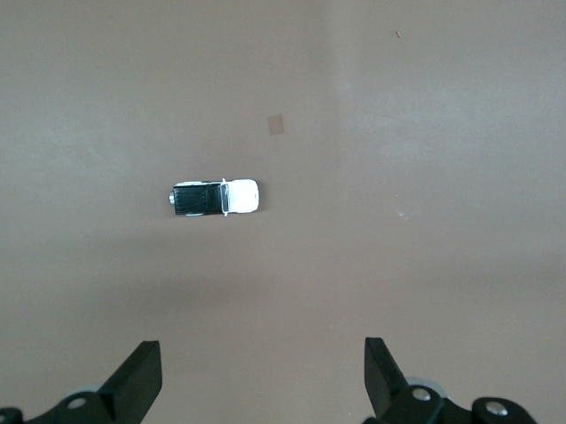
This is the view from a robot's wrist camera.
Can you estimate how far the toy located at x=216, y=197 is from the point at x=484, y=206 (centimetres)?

42.9 cm

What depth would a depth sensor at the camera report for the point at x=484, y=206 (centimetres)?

55.4 cm

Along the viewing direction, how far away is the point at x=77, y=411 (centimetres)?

9.9 cm

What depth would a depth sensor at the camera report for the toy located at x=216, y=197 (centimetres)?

52.2 cm

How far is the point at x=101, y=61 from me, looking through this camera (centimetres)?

54.0 cm

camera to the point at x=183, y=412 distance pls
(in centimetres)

59.9 cm

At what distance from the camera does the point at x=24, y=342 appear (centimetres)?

59.0 cm

